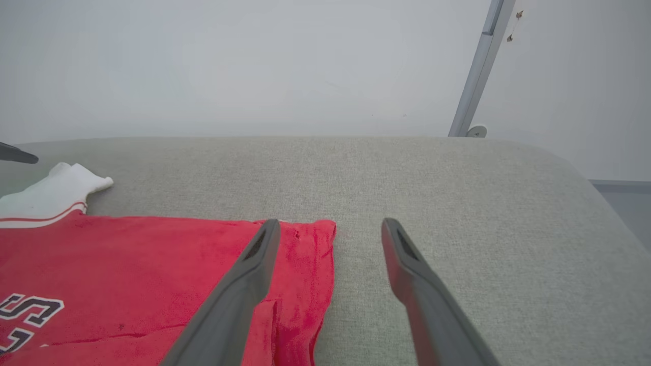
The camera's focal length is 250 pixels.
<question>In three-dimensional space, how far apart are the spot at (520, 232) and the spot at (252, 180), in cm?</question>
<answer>Around 29.2 cm, point to point.</answer>
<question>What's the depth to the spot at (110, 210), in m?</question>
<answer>Roughly 0.286 m.</answer>
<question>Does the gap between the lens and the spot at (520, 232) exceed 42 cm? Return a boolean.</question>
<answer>False</answer>
